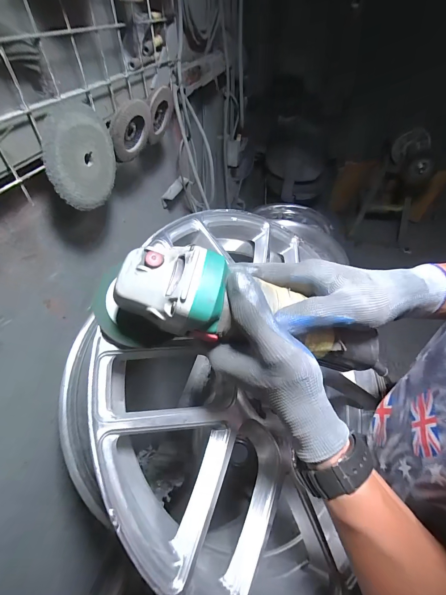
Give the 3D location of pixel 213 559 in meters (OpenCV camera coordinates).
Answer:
(-0.011, 0.292, 0.304)

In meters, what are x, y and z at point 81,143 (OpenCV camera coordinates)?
(-0.183, -0.199, 0.353)

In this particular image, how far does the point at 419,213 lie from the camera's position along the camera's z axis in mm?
1827

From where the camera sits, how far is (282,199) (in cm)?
180.5

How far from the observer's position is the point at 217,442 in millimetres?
328

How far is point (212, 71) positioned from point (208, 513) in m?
1.074

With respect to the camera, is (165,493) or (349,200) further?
(349,200)

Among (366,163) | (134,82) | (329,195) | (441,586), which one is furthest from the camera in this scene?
(329,195)

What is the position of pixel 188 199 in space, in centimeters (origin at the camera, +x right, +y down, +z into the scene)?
(-10.0, -28.3, 79.0)

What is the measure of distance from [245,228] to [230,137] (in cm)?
86.1

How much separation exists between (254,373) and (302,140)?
1566 millimetres

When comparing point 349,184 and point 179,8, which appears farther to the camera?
point 349,184

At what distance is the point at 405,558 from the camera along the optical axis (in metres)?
0.192

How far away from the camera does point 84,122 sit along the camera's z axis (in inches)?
13.91

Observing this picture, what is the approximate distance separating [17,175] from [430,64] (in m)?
1.495

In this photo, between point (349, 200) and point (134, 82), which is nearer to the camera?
point (134, 82)

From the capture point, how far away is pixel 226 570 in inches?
11.65

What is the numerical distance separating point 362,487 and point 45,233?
482mm

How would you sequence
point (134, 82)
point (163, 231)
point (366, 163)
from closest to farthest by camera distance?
1. point (163, 231)
2. point (134, 82)
3. point (366, 163)

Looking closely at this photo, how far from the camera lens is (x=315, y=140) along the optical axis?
4.764 feet

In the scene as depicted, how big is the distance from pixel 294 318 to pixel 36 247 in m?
0.386

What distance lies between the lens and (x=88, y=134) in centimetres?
36.3

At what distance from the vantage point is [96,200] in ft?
1.322
